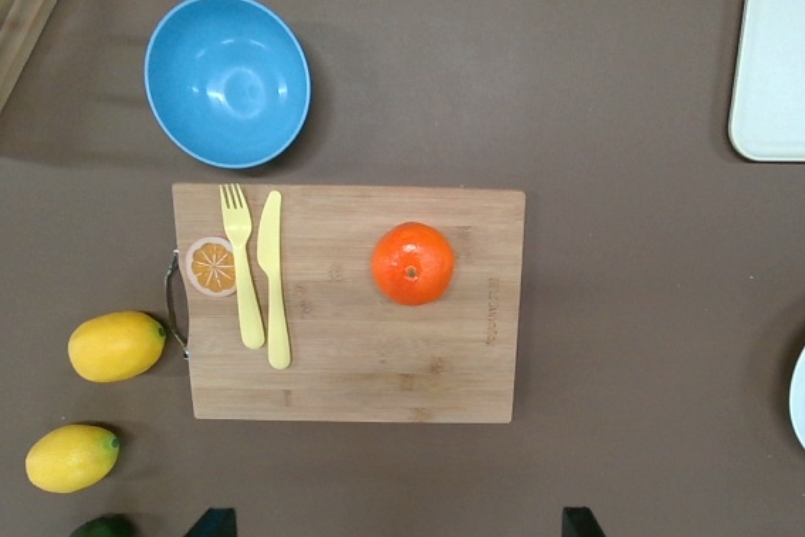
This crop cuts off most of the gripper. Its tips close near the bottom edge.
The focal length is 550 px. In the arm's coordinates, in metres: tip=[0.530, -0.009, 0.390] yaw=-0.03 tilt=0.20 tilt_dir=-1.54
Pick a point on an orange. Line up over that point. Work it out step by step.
Orange: at (412, 264)
Where the gripper would land: (418, 276)
Error right in the picture ~ -0.005 m
Error up in the picture ~ 0.011 m
Picture right, in the arm's axes = (cos(yaw), sin(yaw)) = (cos(-0.03), sin(-0.03)) = (1.000, -0.030)
Picture up, in the arm's axes = (-sin(yaw), cos(yaw)) = (0.030, 1.000)
Move = error right * picture right + error up * picture up = -0.005 * (1.000, -0.030) + 0.011 * (0.030, 1.000) = (-0.005, 0.011) m
Target = tip + move = (0.530, -0.009) + (-0.005, 0.011) = (0.525, 0.002) m
Distance to move = sqrt((-0.005)**2 + 0.011**2) = 0.012 m
Lined up before moving (within 0.02 m)? 0.012 < 0.02, so yes
